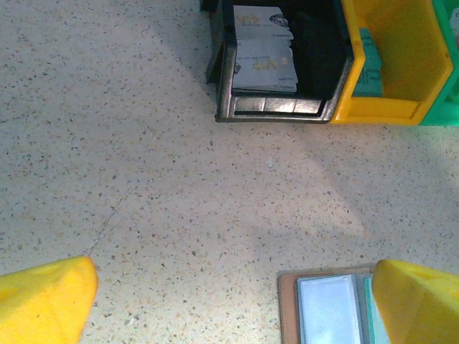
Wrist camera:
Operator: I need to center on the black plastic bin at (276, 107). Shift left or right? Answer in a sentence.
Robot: In this image, the black plastic bin at (276, 107) sits on the gripper's right.
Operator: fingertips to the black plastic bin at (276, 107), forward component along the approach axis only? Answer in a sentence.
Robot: The forward offset of the black plastic bin at (276, 107) from the gripper's fingertips along the tool axis is 191 mm.
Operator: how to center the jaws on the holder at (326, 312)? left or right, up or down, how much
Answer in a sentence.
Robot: Before approaching the holder at (326, 312), the arm must first move 87 mm right and 161 mm down.
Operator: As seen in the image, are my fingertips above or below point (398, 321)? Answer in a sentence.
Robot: In the image, the fingertips are above point (398, 321).
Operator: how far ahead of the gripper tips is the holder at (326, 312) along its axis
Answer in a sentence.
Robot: The holder at (326, 312) lies ahead of the gripper tips, along the gripper axis, by 104 mm.
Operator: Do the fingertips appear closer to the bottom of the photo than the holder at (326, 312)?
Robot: No.
